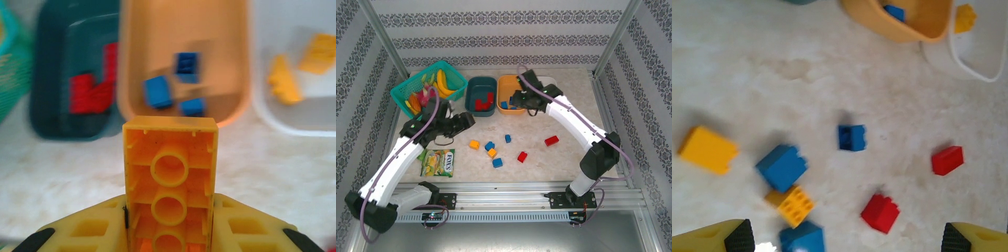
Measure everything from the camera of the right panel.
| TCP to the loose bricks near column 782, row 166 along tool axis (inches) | 7.0 |
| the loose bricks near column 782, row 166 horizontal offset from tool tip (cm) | left: 6.7 |
